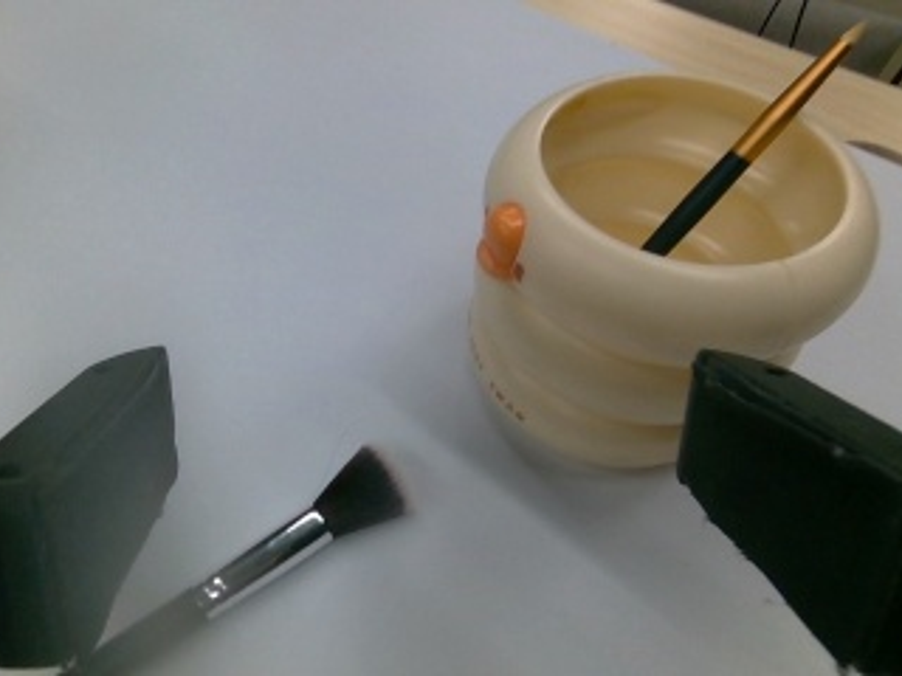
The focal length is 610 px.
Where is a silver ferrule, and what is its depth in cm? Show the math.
Position in the image: (303, 536)
Edges: (198, 606), (322, 523)
Apparent span = √((322 − 198)² + (606 − 523)²) = 149 px
Actual span ≈ 4.6 cm
Distance = focal length × actual span ÷ apparent span = 610 × 4.6 ÷ 149 = 18.8 cm
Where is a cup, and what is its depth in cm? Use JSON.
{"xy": [598, 314], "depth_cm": 15.4}
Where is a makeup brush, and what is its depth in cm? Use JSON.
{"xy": [776, 116], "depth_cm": 16.7}
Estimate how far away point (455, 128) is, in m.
0.331
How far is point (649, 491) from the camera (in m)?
0.211
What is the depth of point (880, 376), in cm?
23.2
